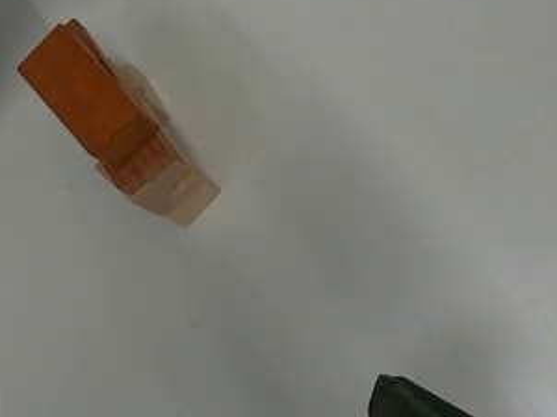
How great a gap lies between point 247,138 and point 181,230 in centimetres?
6.6

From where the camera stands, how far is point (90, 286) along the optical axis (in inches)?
16.92

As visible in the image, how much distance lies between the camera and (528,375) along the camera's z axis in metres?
0.372

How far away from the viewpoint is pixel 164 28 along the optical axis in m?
0.454

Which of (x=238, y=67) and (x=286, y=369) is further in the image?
(x=238, y=67)

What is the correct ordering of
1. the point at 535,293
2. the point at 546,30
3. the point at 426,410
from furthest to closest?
the point at 546,30, the point at 535,293, the point at 426,410

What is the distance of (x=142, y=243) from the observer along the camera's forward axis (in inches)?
16.87

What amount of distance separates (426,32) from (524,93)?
0.062 metres

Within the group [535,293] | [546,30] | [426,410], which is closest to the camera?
[426,410]

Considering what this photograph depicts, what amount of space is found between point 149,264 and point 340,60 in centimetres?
15.8

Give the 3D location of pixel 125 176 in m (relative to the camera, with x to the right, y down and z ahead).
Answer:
(-0.073, -0.015, 0.343)

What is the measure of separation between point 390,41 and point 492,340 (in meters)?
0.170

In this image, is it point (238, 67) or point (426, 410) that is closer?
point (426, 410)

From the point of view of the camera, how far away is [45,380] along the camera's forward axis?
42.3 cm

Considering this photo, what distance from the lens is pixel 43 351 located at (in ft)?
1.402

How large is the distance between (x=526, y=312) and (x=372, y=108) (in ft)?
0.442

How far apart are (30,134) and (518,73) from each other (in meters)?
0.287

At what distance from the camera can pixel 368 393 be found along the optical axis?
1.263 feet

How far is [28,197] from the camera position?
451 mm

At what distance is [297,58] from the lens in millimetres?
432

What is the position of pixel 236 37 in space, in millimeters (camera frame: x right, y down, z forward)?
(-26, -99, 442)

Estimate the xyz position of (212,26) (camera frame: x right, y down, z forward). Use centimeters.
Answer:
(-4.0, -10.7, 44.7)

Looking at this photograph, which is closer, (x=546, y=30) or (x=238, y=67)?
(x=546, y=30)
